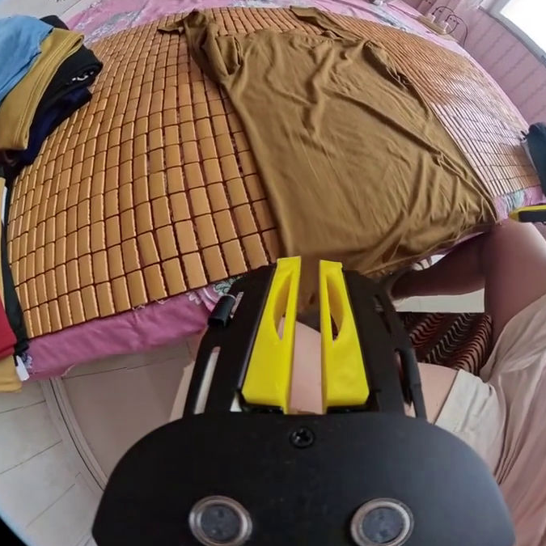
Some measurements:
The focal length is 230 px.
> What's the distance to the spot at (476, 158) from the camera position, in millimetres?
395
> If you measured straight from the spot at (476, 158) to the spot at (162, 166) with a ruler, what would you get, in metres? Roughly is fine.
0.73
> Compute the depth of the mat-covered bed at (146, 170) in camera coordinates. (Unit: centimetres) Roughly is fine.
31
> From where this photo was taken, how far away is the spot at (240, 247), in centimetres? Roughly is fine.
30
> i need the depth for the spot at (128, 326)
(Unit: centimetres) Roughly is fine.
28
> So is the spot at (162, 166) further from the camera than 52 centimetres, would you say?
No
